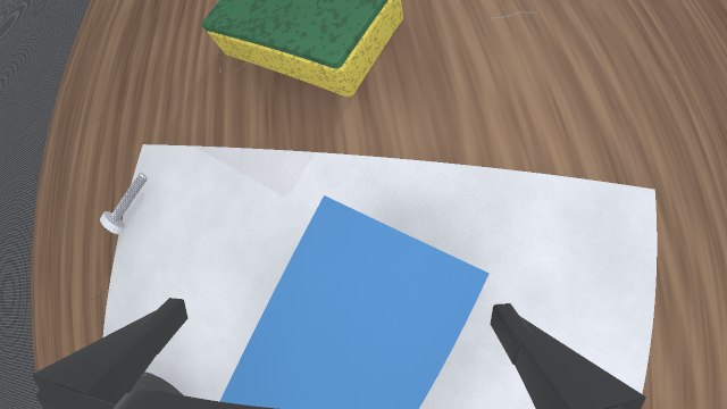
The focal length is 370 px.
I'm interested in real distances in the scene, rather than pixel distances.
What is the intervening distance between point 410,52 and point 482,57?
1.39 inches

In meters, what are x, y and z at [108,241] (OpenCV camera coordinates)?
(-0.147, 0.021, 0.176)

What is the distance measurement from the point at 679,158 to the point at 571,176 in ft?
0.22

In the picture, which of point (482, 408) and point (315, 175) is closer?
point (482, 408)

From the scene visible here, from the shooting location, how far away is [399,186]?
150 mm

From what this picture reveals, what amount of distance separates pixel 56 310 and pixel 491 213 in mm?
262

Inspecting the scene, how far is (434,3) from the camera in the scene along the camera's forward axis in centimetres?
17.5

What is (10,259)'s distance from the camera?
3.890ft

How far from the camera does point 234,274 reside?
0.15 m

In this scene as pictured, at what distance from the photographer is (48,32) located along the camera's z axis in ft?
5.41

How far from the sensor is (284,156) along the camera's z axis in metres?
0.16

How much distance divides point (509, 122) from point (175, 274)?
0.17 metres

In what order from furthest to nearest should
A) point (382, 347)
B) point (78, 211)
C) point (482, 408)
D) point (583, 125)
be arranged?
point (78, 211), point (583, 125), point (482, 408), point (382, 347)

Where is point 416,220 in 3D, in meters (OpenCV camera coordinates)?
(0.021, 0.007, 0.145)

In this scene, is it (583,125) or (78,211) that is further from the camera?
(78,211)

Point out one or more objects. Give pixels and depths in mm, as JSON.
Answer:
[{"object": "sponge", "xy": [307, 36], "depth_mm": 145}, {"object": "block", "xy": [356, 319], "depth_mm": 103}, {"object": "bolt", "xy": [114, 218], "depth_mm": 165}]

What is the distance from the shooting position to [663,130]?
0.445 ft

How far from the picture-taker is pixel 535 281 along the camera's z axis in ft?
0.43
